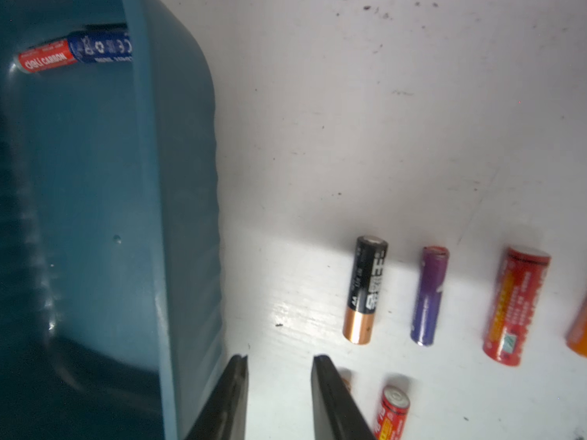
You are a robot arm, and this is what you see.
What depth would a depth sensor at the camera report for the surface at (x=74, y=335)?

Approx. 17.2 cm

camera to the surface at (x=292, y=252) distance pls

Approx. 13.7 cm

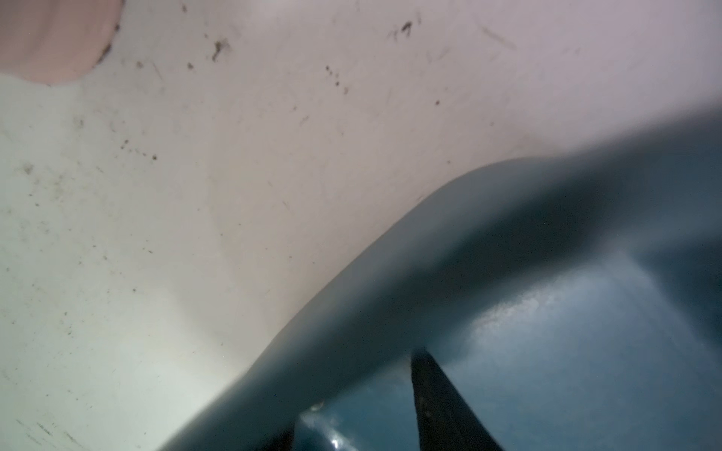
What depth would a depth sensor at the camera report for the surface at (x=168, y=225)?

Approx. 10.4 cm

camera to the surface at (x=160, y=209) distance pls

Approx. 10.2 cm

